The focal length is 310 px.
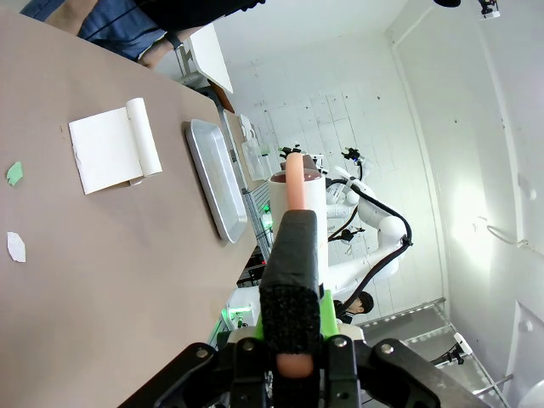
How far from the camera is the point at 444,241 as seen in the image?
11.799 feet

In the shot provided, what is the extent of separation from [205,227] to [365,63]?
352.3 cm

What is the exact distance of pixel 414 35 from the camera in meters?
2.655

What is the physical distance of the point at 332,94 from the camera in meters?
3.593

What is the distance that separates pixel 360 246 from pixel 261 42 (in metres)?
2.739

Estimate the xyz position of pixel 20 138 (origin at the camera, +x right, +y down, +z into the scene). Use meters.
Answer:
(-0.280, -0.078, 0.258)

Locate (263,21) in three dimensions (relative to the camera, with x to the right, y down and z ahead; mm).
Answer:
(-85, -1856, 2689)

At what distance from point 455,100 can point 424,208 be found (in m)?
1.668

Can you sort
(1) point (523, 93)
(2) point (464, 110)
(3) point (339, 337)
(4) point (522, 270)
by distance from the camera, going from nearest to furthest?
(3) point (339, 337) → (1) point (523, 93) → (4) point (522, 270) → (2) point (464, 110)

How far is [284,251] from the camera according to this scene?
110 millimetres

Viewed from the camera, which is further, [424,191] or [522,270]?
[424,191]

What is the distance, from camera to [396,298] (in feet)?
13.226

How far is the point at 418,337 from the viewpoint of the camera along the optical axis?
342.4 centimetres

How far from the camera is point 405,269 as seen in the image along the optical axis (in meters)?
3.926

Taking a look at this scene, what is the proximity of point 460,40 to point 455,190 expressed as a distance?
64.58 inches

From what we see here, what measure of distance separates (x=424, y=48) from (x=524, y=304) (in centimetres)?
261.8

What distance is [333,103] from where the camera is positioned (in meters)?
3.617

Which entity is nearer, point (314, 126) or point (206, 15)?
point (206, 15)

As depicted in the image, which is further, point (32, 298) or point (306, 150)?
point (306, 150)

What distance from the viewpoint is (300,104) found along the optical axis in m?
3.663

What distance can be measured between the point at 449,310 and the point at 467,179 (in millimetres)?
2231

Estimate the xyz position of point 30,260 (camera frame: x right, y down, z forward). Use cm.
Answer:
(-24.6, 5.3, 24.5)

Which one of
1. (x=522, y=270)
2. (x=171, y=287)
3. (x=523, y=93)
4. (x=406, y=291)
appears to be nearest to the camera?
(x=171, y=287)
